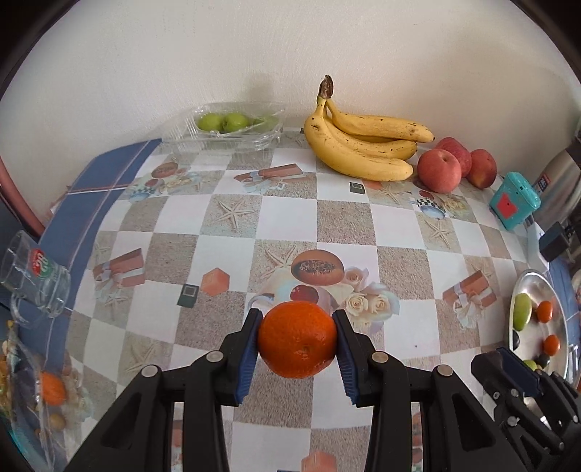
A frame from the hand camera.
<question>Please give distance of the surface at column 311, row 131 from the surface at column 427, row 262. (in inches) Number only.</question>
<answer>8.8</answer>
<question>When you look at this picture and think about how far things are from the camera, which would you say is nearer, the surface at column 198, row 224 or the surface at column 268, row 170?</question>
<answer>surface at column 198, row 224</answer>
<question>Quick one: depth of the surface at column 456, row 198 in inches? Number only.</question>
<answer>11.3</answer>
<question>Can you tell how far the surface at column 303, row 113 is from the camera in inches? Number only.</question>
<answer>13.4</answer>
<question>How much distance separates the camera from the surface at column 427, row 262 in inches? Number only.</question>
<answer>8.8</answer>
